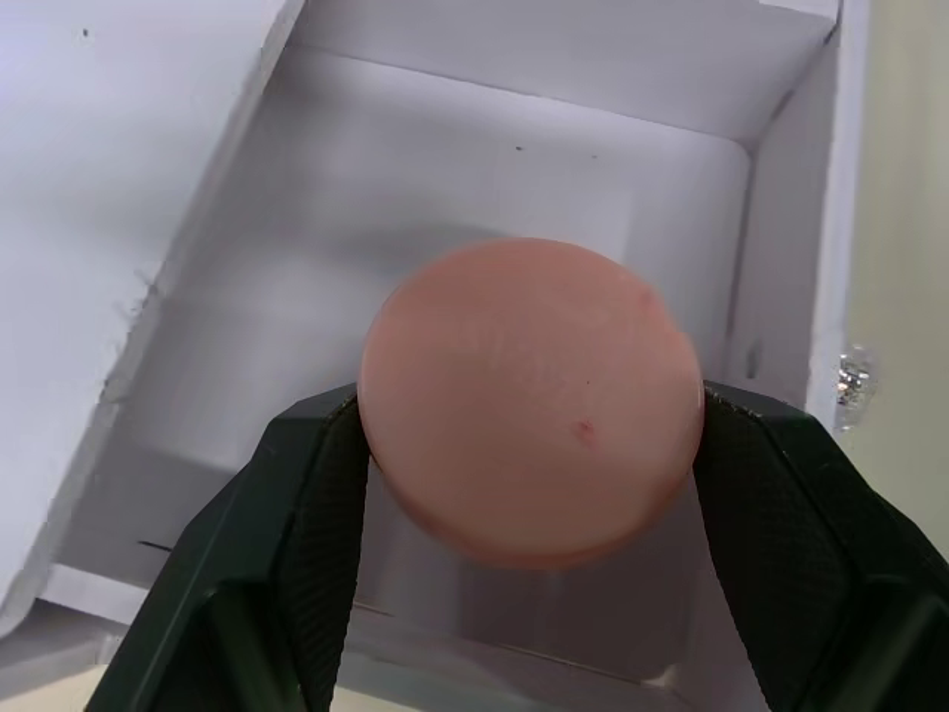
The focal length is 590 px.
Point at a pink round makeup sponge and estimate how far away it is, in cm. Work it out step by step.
Location: (531, 378)
Edges: (431, 262), (628, 539)
Span in pixels = sqrt((628 - 431)^2 + (539 - 262)^2) = 340 px
Real span ≈ 4.8 cm
Depth = focal length * real span / span in pixels = 590 * 4.8 / 340 = 8.3 cm
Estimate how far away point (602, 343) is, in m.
0.083
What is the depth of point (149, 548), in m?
0.102
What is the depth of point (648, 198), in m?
0.135
